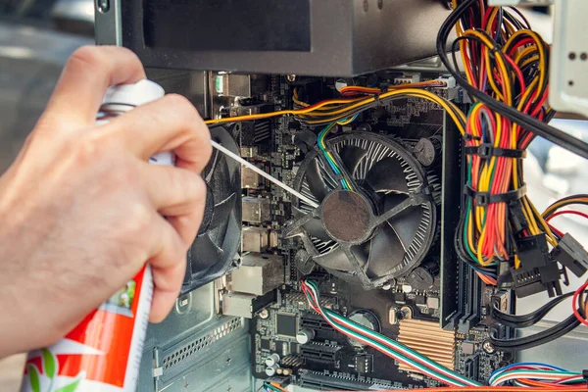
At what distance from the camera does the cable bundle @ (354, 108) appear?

0.691m

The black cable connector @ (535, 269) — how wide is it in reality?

0.025m

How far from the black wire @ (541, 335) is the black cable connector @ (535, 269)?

0.041m

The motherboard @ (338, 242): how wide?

0.198m

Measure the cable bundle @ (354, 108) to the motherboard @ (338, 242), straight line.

0.081m

